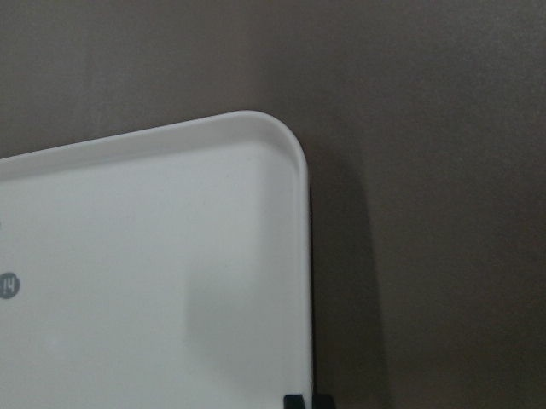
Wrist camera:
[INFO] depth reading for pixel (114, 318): 202 mm.
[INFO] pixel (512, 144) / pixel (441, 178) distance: 27 mm.
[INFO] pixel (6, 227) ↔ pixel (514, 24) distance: 289 mm.
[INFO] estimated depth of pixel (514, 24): 152 mm.
